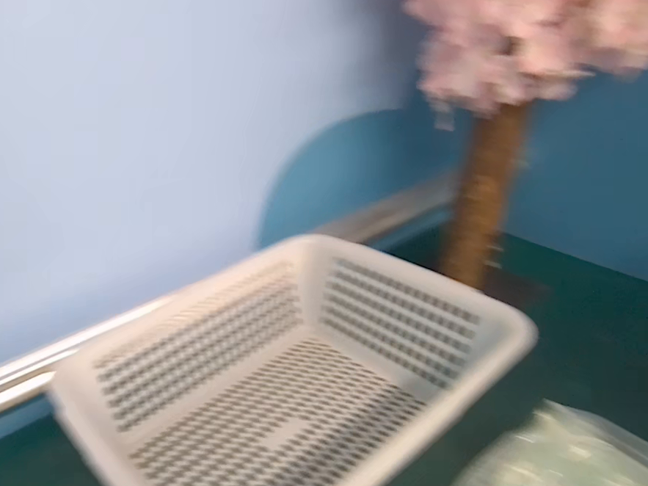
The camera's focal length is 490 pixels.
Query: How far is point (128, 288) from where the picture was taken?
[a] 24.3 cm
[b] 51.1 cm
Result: [b]
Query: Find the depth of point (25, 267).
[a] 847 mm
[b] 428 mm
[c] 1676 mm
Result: [b]
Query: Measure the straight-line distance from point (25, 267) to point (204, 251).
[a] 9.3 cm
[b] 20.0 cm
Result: [b]
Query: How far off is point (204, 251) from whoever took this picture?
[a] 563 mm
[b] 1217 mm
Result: [a]
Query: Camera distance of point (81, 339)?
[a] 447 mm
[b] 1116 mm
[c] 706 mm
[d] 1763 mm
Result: [a]
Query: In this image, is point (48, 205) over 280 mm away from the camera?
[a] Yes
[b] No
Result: [a]
